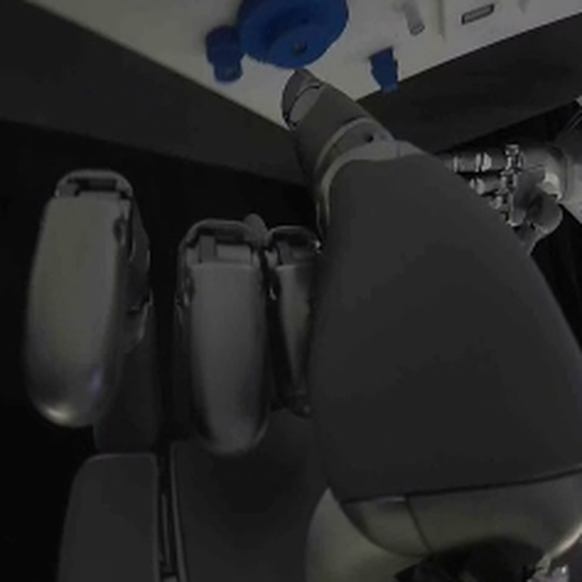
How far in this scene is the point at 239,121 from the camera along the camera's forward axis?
28.0cm

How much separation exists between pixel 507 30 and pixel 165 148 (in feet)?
1.06

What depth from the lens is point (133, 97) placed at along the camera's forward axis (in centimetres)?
19.5

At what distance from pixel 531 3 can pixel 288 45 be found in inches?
7.24

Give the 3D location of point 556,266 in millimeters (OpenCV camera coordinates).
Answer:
(1000, -28, 992)

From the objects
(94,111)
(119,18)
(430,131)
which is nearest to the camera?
(119,18)

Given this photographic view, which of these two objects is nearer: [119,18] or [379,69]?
[119,18]

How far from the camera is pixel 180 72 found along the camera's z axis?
0.596ft

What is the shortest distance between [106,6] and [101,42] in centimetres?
2.6

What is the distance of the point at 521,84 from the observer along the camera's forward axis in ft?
1.10

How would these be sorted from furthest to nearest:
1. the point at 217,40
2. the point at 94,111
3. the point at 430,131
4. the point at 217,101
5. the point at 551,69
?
the point at 430,131 → the point at 551,69 → the point at 217,101 → the point at 94,111 → the point at 217,40

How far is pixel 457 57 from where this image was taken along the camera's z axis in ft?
0.79

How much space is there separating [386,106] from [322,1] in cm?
22.1

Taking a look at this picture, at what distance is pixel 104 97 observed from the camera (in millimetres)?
184

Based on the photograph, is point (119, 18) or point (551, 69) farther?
point (551, 69)

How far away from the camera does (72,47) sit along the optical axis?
0.13 metres

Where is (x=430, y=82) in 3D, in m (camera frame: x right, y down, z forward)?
(0.144, -0.170, 0.287)

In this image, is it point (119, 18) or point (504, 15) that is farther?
point (504, 15)

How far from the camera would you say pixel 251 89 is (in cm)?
22.7

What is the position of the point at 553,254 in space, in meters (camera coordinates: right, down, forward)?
(0.992, -0.067, 0.994)

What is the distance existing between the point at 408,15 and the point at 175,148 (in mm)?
233

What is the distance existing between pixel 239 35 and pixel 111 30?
6.8 cm

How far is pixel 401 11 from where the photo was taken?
0.549ft
